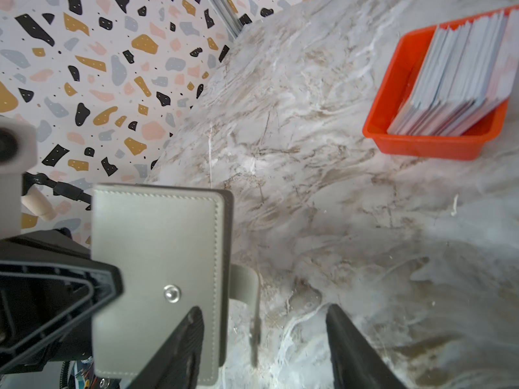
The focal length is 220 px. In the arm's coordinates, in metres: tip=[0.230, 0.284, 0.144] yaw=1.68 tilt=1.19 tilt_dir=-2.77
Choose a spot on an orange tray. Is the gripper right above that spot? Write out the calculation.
Orange tray: at (452, 147)
Spot straight below the gripper: (349, 340)
Error right in the picture ≈ 0.120 m
Error up in the picture ≈ 0.117 m
Picture right, in the arm's axes = (cos(yaw), sin(yaw)) = (cos(1.68), sin(1.68)) = (-0.109, 0.994)
Picture up, in the arm's axes = (-sin(yaw), cos(yaw)) = (-0.994, -0.109)
Move = error right × picture right + error up × picture up = 0.120 × (-0.109, 0.994) + 0.117 × (-0.994, -0.109) = (-0.129, 0.107) m
New position = tip + move = (0.230, 0.284) + (-0.129, 0.107) = (0.101, 0.391) m
Length of the move = √((-0.129)² + 0.107²) = 0.168 m
Lined up (within 0.02 m)? 0.168 ≥ 0.02, so no
